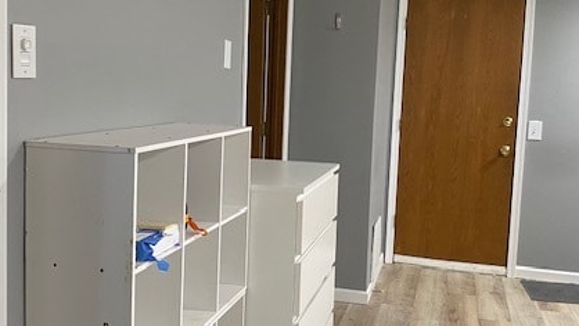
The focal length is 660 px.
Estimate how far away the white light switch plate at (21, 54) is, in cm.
154.9
